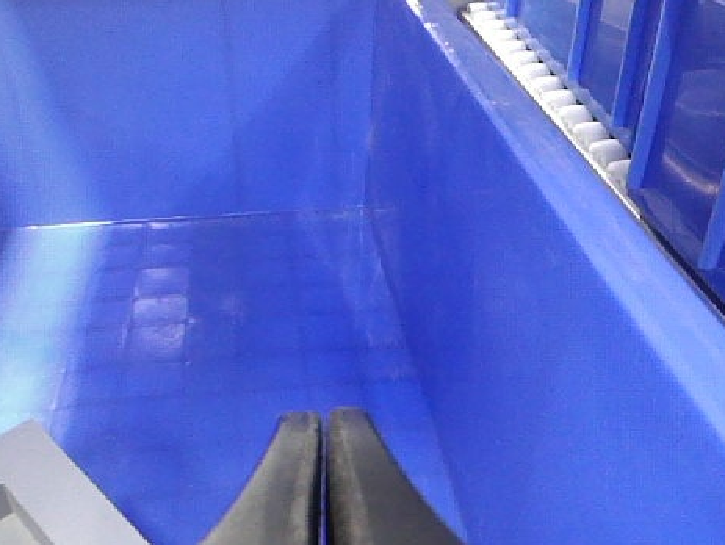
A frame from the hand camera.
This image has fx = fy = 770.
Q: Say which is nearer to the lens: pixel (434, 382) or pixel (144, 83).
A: Pixel (434, 382)
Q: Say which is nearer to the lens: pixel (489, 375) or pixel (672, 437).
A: Pixel (672, 437)
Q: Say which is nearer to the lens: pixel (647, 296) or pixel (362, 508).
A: Pixel (362, 508)
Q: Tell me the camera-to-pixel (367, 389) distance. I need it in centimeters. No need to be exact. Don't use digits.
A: Forty centimetres
